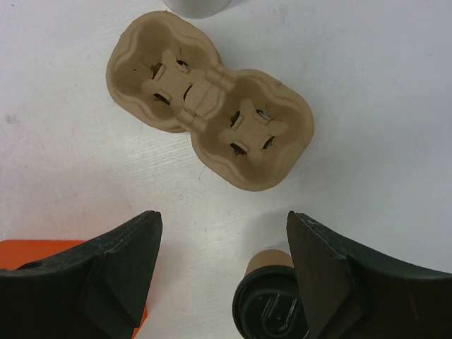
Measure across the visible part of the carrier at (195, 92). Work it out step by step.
Physical size ≈ 21.2 cm
Opposite edges: (118, 41), (296, 160)
Apparent size = √((296 − 118)² + (160 − 41)²) = 214 px
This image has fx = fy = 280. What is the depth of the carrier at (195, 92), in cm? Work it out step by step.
Depth = focal length × physical size / apparent size = 280 × 21.2 / 214 = 27.7 cm
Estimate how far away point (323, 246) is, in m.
0.094
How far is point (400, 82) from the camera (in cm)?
32.0
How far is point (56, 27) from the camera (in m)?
0.350
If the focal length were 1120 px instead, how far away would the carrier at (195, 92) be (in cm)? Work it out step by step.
Depth = focal length × physical size / apparent size = 1120 × 21.2 / 214 = 111.0 cm
